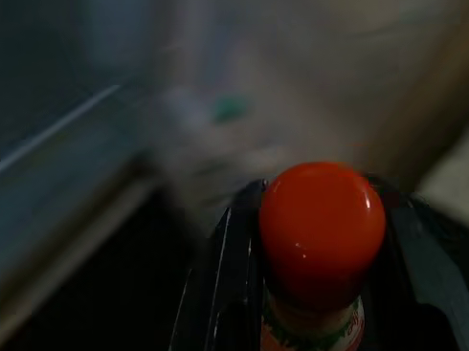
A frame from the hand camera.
Need depth of the red cap near (322, 214) from the camera. -> approximately 7.4 cm
Tell me if the red cap near (322, 214) would slide into a 4 cm opening without touching the sides. -> yep
